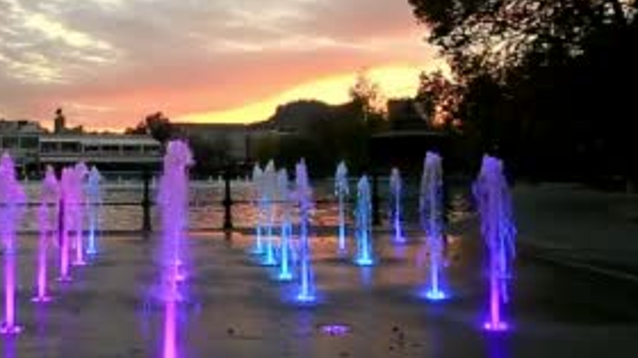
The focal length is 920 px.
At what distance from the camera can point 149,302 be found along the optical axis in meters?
9.93

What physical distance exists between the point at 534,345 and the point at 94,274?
6.26 meters

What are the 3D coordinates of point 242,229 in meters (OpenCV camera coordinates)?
(-1.77, 1.15, 21.31)

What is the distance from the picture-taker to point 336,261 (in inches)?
585

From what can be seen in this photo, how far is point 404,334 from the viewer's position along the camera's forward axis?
28.3 ft

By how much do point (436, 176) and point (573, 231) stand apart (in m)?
3.22

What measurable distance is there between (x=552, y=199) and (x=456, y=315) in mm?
30629

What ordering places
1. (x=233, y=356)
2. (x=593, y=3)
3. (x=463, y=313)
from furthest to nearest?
(x=593, y=3)
(x=463, y=313)
(x=233, y=356)

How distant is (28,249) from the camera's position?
1536cm

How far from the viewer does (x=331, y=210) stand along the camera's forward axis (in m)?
34.7

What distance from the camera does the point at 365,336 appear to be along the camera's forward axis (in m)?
8.48

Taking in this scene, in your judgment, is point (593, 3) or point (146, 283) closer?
point (146, 283)

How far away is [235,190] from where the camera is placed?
60787 millimetres

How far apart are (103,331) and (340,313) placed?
2.61 metres

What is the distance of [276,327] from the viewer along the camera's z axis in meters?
8.75

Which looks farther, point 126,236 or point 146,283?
point 126,236

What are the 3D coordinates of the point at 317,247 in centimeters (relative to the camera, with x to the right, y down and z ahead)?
(-5, 125, 1737)

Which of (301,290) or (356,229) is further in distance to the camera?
(356,229)

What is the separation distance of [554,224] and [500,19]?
23.1 ft

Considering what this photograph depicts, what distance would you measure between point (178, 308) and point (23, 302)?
172 centimetres

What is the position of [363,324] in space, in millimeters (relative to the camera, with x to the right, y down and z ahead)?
(397, 1379, 9082)

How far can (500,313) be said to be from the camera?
9943mm

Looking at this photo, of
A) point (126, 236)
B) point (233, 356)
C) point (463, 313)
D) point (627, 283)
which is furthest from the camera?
point (126, 236)
